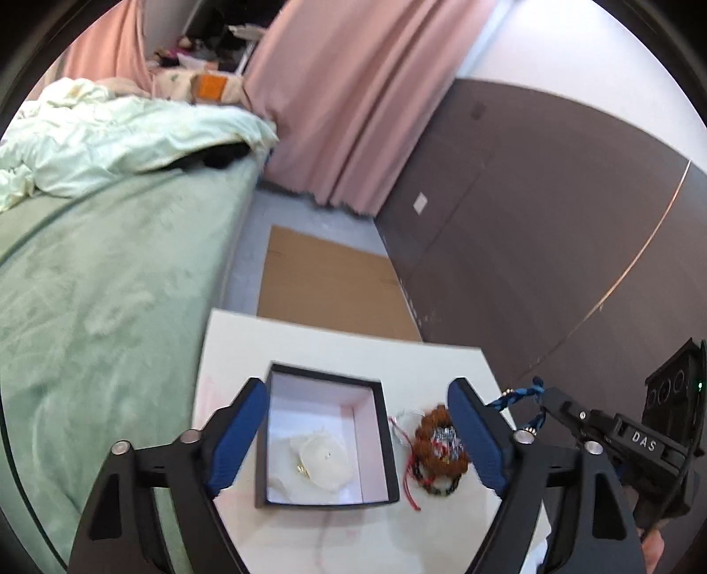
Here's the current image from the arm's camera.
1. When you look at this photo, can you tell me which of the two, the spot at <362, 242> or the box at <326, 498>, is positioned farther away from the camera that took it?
My answer is the spot at <362, 242>.
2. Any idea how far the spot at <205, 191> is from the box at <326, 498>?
Roughly 55.5 cm in a straight line.
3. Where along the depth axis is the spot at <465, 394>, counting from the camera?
9.7 cm, roughly.
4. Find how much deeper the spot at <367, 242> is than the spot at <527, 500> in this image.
It's 152.6 cm farther away.
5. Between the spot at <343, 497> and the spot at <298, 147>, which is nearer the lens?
Pretty sure it's the spot at <343, 497>.
